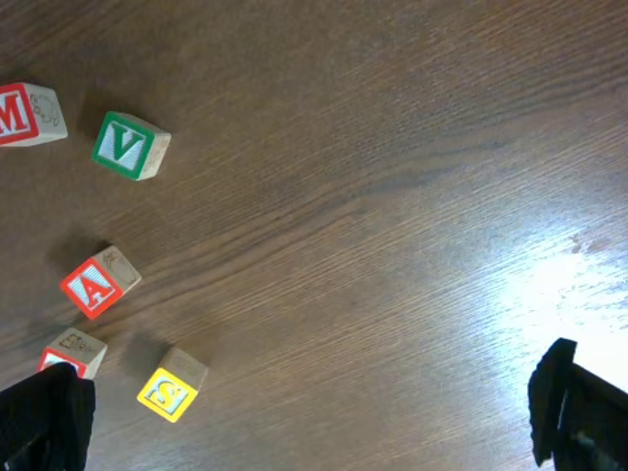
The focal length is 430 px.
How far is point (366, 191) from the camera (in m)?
0.271
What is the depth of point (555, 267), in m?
0.277
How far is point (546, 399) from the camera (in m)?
0.087
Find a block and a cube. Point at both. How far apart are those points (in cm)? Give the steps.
Block: at (18, 105), depth ≈ 23.6 cm
Cube: at (166, 397), depth ≈ 27.6 cm
Offset across the image ≈ 19.2 cm
Depth offset = 27.6 - 23.6 = 4.0 cm
Straight-line distance = √(offset across the image² + depth offset²) = √(19.2² + 4.0²) = 19.6 cm
